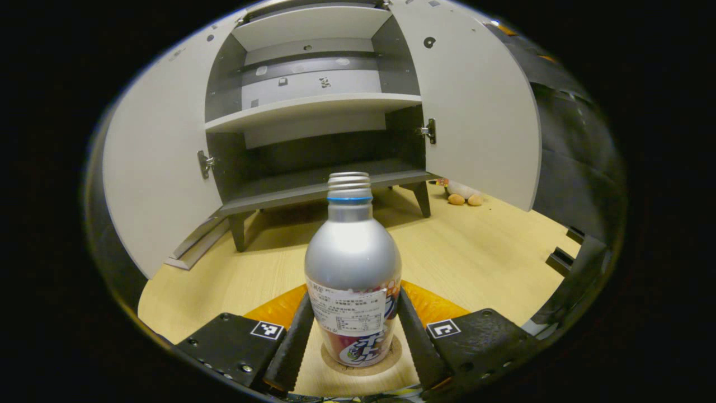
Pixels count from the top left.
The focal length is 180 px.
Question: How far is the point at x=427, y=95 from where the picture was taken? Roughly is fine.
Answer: Approximately 27 cm

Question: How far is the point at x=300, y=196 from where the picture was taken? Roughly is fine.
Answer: Approximately 29 cm

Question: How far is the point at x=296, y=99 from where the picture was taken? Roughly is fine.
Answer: Approximately 24 cm

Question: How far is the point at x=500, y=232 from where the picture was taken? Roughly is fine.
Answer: Approximately 30 cm

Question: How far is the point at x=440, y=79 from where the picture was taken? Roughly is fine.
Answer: Approximately 21 cm

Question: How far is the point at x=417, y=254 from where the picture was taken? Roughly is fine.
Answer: Approximately 29 cm

